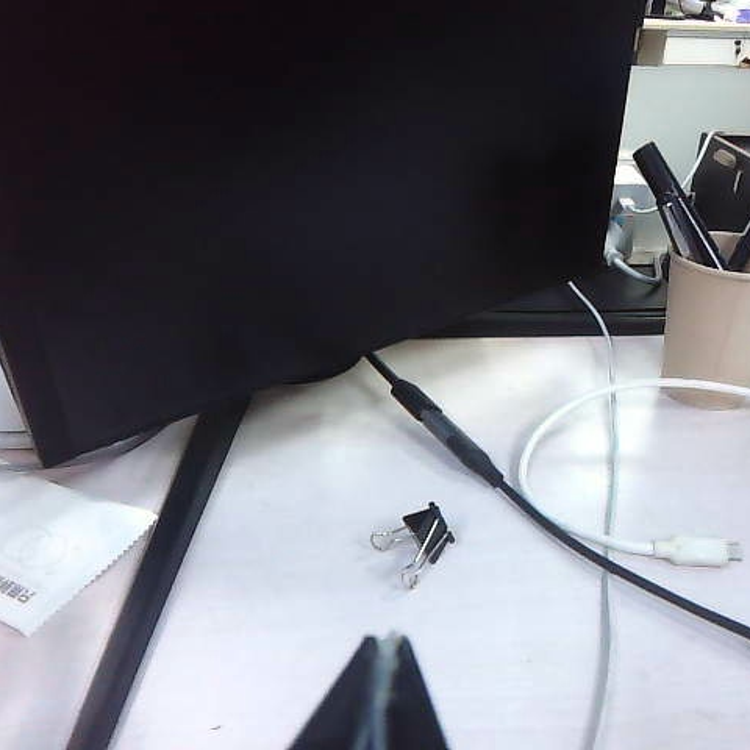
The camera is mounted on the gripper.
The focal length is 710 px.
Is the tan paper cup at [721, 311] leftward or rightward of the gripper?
Right.
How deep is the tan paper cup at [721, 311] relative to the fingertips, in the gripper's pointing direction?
0.310 metres.
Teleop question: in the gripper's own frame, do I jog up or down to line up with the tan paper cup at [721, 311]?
Down.
